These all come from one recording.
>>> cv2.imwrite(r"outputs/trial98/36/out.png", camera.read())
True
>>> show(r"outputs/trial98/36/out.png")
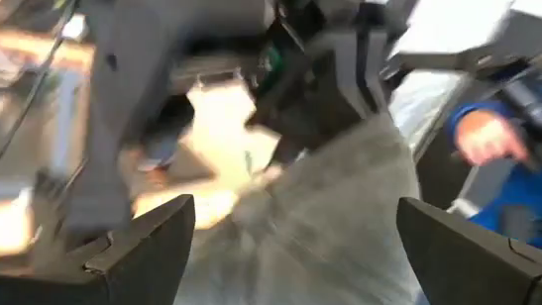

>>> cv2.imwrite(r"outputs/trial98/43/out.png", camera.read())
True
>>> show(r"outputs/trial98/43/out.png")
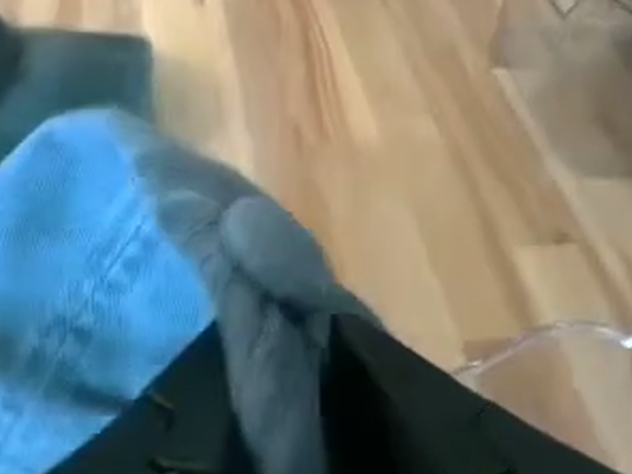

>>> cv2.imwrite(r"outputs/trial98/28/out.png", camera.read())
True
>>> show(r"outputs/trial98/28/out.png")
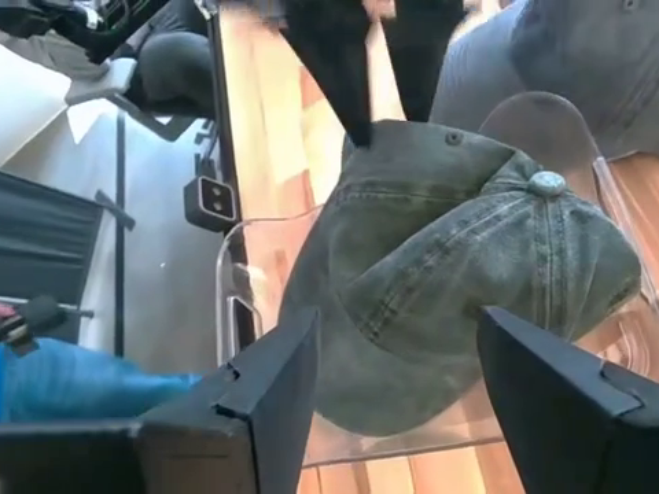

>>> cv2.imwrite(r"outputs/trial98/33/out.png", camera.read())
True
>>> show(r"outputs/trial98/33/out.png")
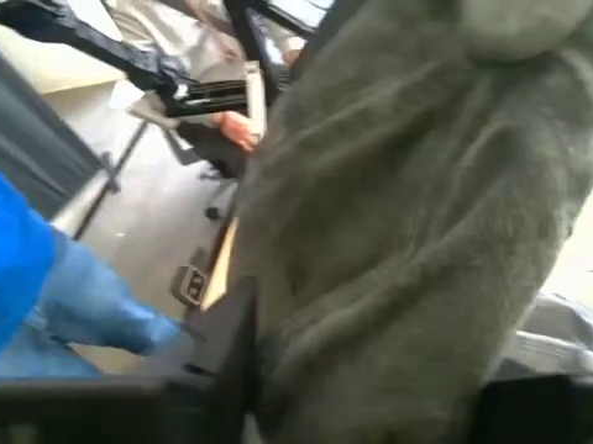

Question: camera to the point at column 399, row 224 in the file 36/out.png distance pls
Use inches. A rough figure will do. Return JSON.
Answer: {"value_in": 4}

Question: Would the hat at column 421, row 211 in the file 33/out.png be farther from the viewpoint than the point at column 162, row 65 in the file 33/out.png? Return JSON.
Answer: {"value": false}

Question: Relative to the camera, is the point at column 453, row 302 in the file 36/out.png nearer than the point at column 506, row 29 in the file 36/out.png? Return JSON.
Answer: {"value": true}

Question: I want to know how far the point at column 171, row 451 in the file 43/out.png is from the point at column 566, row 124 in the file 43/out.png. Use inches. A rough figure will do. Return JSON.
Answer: {"value_in": 16}

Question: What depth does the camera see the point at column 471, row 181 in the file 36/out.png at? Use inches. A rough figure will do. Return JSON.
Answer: {"value_in": 62}

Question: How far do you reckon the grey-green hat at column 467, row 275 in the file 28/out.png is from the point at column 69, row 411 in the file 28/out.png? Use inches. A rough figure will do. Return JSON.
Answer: {"value_in": 33}

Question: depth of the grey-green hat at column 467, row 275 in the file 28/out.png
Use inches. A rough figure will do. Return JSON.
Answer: {"value_in": 8}

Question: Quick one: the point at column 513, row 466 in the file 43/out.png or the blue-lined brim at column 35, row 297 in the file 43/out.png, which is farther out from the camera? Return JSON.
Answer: {"value": "blue-lined brim at column 35, row 297 in the file 43/out.png"}

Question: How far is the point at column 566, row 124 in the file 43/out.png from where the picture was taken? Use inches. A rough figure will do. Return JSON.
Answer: {"value_in": 17}

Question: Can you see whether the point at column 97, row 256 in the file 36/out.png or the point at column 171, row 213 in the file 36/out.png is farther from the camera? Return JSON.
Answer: {"value": "point at column 171, row 213 in the file 36/out.png"}

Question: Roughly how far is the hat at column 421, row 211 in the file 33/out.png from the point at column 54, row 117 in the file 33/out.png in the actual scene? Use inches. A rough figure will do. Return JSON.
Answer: {"value_in": 97}

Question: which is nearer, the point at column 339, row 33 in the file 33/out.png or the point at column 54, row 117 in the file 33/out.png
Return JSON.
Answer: {"value": "point at column 339, row 33 in the file 33/out.png"}

